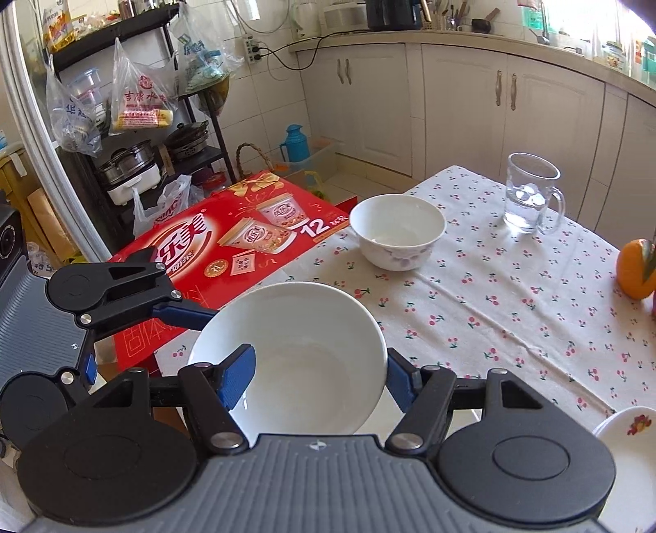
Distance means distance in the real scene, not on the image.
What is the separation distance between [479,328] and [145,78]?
1.222 meters

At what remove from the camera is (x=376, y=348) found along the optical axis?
0.137 meters

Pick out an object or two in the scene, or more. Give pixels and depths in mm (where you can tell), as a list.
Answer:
- red carton (230, 242): 492 mm
- glass mug (531, 195)
- faint floral band (404, 260)

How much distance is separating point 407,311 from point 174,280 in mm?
352

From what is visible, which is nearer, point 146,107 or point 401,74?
point 146,107

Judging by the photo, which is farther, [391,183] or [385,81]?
[391,183]

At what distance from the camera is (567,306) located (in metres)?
0.266

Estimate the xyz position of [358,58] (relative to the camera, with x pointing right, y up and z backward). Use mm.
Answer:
(192, 1065, -1164)

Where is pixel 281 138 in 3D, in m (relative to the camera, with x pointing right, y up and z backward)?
(-0.220, 0.856, -1.682)

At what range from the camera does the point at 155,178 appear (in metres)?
1.042

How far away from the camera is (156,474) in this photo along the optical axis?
42 millimetres

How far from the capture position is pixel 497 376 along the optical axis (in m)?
0.083

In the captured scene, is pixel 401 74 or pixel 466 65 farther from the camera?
pixel 401 74

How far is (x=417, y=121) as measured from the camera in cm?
117.3

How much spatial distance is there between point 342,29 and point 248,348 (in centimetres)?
169.5

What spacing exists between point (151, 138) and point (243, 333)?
1.446 m

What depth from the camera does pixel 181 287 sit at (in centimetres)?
43.2

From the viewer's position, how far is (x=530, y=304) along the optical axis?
0.919ft
